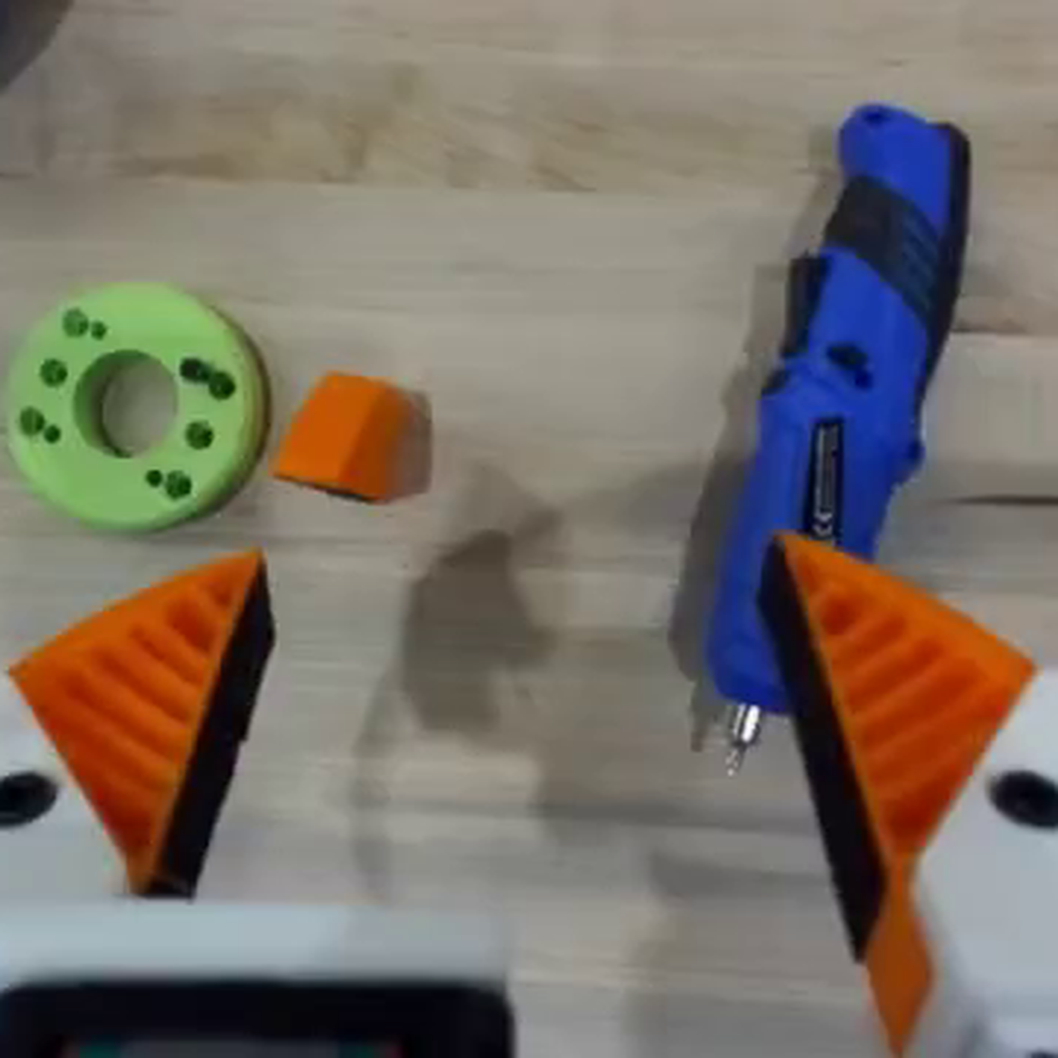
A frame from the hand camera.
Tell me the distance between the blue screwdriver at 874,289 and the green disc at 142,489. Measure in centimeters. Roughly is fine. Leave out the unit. 25
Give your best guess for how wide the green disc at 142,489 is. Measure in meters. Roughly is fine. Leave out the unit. 0.09
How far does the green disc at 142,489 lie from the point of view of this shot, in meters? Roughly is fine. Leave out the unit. 0.38
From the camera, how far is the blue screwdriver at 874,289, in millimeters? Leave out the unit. 346
